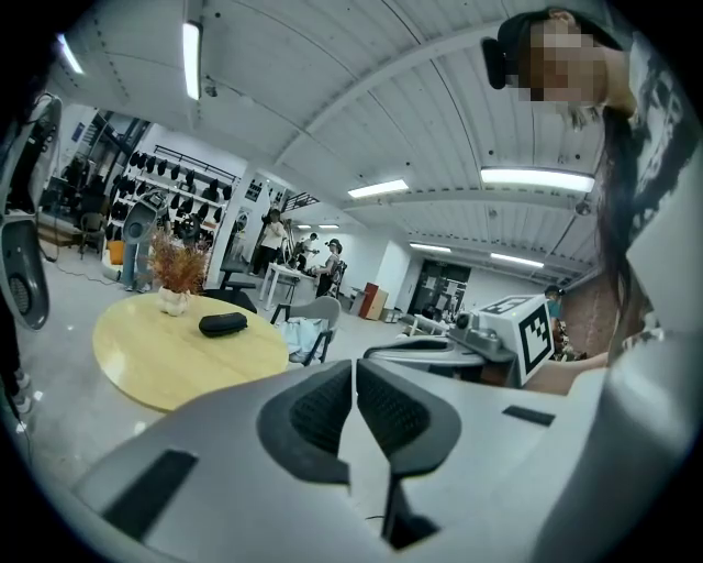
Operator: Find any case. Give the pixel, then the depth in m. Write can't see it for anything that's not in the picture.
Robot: (223, 324), 0.41 meters
